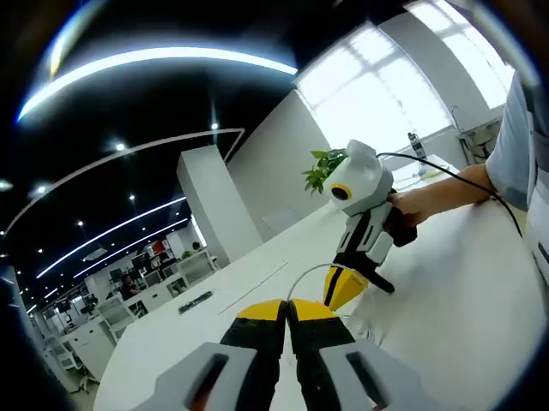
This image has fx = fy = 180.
Question: Point <355, 209> is less than 10 cm from camera, true?
Answer: No

Question: does point <266, 312> exceed 7 cm in distance from the camera
Answer: Yes

Question: If I'm looking through this camera, how far away is point <202, 315>? Round it.
Answer: Roughly 40 cm from the viewpoint.

Question: I'm trying to figure out if point <275, 100> or point <129, 235> is closer to the camera. Which?
Answer: Point <275, 100>, I think.

Question: what's the real distance point <355, 209> to point <129, 235>
Round it.
Answer: I get 642 cm.

Question: is point <341, 336> closer than 10 cm to the camera
Answer: Yes

Question: distance from camera to point <195, 187>? Round it.
Answer: About 263 cm from the camera.

Question: How far is it from point <195, 187> over to point <266, 312>? Round it.
Answer: My estimate is 294 cm.

